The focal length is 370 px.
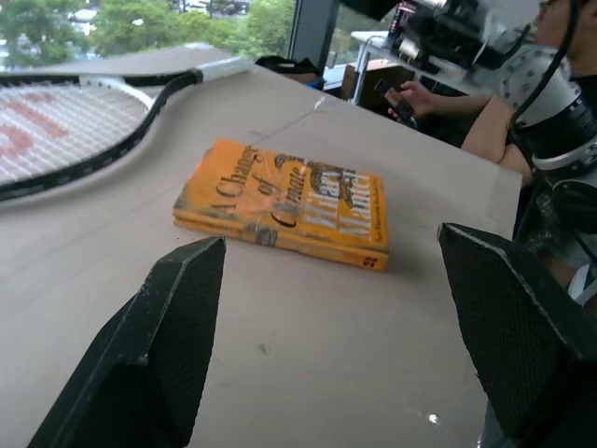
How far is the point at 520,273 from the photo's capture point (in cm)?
6.9

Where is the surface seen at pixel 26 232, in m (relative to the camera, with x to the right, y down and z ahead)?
(-0.244, 0.007, 0.326)

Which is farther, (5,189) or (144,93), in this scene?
(144,93)

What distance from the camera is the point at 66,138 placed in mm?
423

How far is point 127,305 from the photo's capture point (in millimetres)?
66

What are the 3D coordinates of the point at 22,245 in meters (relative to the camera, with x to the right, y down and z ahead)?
(-0.239, 0.018, 0.314)

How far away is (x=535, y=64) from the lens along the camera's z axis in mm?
309

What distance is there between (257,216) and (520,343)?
324mm

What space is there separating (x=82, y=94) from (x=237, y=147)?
0.245 m

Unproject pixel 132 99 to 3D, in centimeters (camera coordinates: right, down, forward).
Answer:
(-23.7, -18.1, 52.2)

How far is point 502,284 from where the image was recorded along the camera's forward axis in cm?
7.2

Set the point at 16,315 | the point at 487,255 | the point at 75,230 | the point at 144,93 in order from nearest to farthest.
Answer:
the point at 487,255
the point at 16,315
the point at 75,230
the point at 144,93

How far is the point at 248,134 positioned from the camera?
539 mm

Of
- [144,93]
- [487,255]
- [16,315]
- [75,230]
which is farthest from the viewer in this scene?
[144,93]

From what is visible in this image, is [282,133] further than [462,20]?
Yes

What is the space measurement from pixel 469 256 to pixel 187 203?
32.5 centimetres

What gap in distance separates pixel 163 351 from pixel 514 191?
25.52 inches

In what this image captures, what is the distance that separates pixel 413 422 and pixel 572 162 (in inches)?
10.93

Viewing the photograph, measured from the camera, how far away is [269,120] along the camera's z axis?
1.924 feet

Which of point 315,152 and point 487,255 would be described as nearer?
point 487,255

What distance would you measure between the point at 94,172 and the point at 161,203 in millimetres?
78

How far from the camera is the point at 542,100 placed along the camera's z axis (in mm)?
321

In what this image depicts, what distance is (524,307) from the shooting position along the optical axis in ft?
0.215
